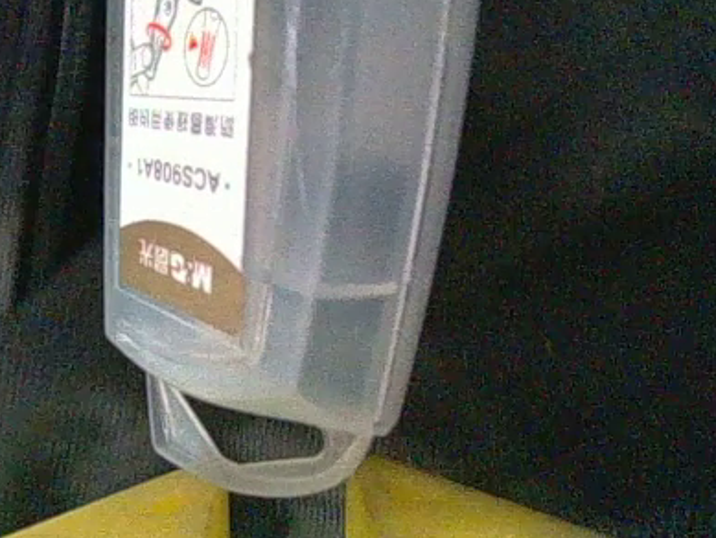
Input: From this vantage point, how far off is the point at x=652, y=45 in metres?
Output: 0.076 metres
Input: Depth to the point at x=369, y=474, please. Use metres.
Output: 0.086 metres
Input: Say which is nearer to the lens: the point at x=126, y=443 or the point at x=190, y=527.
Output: the point at x=190, y=527
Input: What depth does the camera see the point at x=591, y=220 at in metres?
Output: 0.082 metres
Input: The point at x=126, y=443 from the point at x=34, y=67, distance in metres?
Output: 0.052 metres
